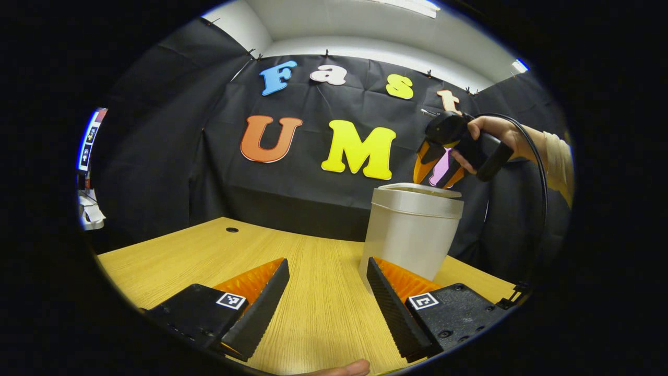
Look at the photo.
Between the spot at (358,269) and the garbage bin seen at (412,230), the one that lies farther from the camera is the spot at (358,269).
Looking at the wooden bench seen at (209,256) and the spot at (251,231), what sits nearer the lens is the wooden bench seen at (209,256).
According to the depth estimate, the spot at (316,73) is 76.3 cm from the camera.
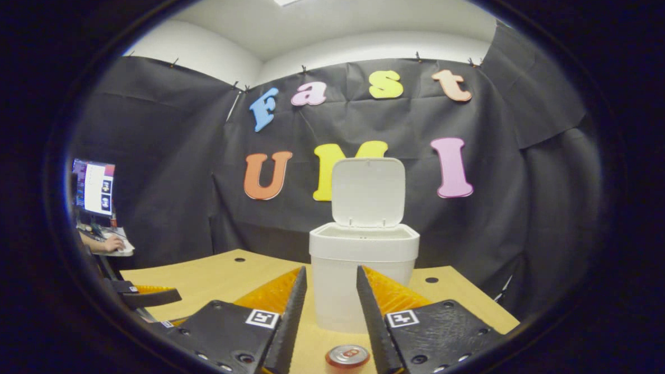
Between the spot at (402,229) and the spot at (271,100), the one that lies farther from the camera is the spot at (271,100).
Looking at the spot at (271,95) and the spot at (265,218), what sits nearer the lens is the spot at (265,218).
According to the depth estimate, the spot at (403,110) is 77.8 cm from the camera.
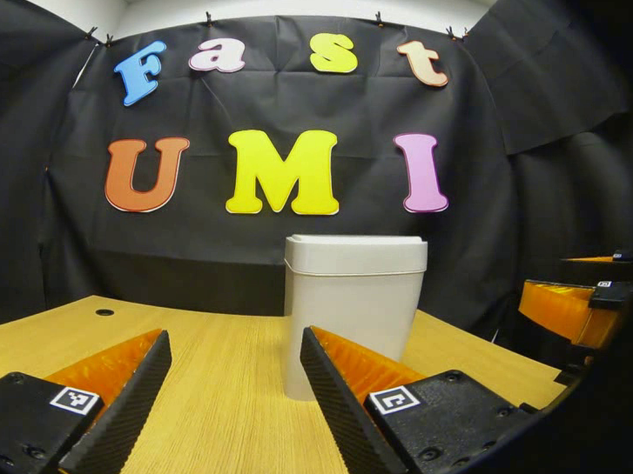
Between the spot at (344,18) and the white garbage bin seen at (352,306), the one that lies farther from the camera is the spot at (344,18).
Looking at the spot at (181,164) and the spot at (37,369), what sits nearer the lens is the spot at (37,369).
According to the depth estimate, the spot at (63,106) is 62.8 cm from the camera.
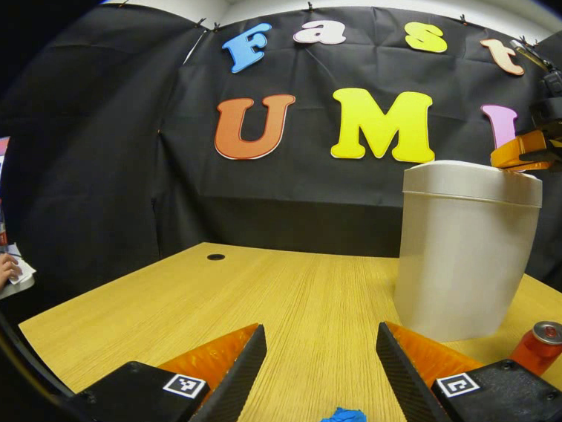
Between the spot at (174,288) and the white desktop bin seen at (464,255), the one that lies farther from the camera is the spot at (174,288).
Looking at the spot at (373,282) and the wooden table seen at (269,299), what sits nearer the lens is the wooden table seen at (269,299).
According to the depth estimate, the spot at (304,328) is 29.9 cm from the camera.
